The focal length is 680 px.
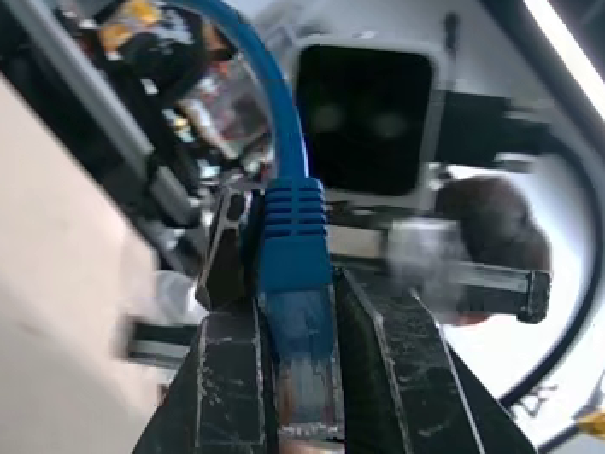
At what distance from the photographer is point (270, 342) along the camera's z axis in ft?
0.283

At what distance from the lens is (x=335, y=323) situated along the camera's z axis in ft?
0.297

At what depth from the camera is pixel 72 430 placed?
290 millimetres

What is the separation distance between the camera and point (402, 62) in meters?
0.186

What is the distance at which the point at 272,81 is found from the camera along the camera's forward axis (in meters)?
0.113

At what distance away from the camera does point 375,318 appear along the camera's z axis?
0.266ft

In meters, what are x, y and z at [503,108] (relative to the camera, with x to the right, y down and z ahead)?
(0.058, -0.034, 0.204)

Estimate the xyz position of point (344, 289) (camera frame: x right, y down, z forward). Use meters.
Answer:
(0.006, 0.009, 0.094)

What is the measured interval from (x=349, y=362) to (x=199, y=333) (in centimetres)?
2.0

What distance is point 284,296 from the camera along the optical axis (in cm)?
9.2

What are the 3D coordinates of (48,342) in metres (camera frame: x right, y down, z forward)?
(-0.127, 0.058, 0.324)

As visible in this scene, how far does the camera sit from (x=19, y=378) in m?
0.278

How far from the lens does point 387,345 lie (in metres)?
0.075
